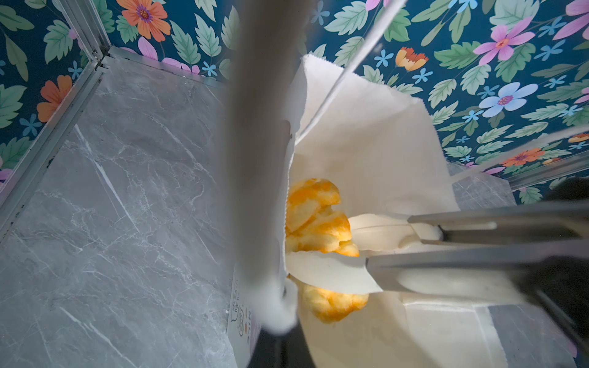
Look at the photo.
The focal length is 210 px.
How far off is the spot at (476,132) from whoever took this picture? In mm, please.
528

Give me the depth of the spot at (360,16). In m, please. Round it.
0.34

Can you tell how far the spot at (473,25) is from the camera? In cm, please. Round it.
34

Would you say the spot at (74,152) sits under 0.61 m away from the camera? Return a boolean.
True

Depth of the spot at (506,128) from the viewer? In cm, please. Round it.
51

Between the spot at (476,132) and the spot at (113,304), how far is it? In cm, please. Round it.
82

